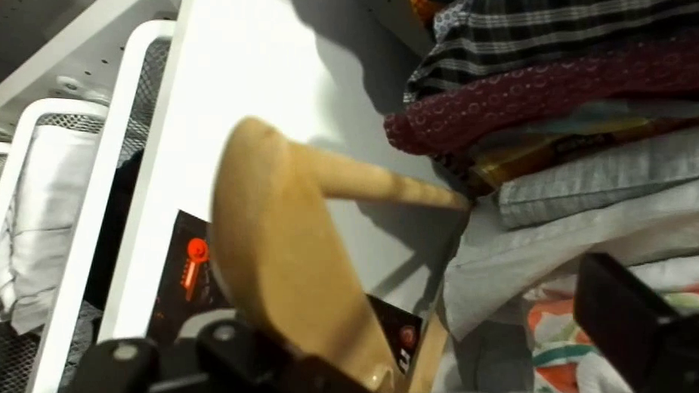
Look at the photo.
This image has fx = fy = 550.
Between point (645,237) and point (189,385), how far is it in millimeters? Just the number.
238
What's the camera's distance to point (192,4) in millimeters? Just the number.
296
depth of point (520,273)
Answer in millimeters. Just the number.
295
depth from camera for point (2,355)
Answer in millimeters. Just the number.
516
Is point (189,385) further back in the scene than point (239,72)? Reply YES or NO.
NO.
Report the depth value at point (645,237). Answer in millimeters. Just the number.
271
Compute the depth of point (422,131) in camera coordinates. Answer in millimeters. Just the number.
280
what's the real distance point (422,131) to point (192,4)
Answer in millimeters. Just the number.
141
